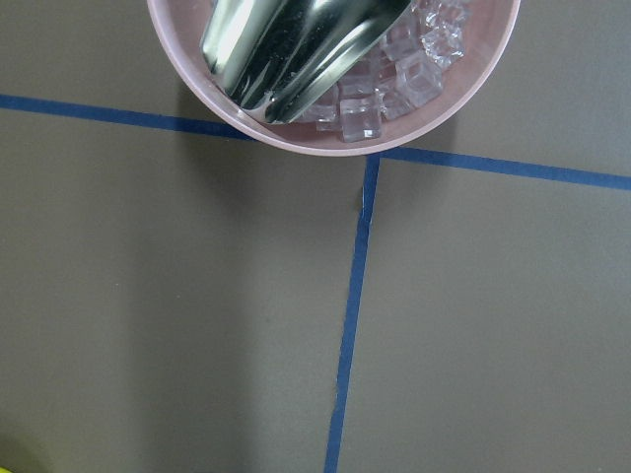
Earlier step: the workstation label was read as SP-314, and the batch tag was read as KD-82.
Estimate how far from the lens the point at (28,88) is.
I'd estimate 33.3 centimetres.
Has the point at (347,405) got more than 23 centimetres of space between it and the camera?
Yes
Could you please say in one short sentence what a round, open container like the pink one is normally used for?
It is normally used for holding food or other small items.
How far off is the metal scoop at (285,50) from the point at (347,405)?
Around 26.1 centimetres.
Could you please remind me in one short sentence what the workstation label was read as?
The workstation label was read as SP-314.
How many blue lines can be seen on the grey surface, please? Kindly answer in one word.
Two
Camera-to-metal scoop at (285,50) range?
It's about 26.7 centimetres away.
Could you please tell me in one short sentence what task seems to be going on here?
The task seems to be scooping clear cubes from a pink container.
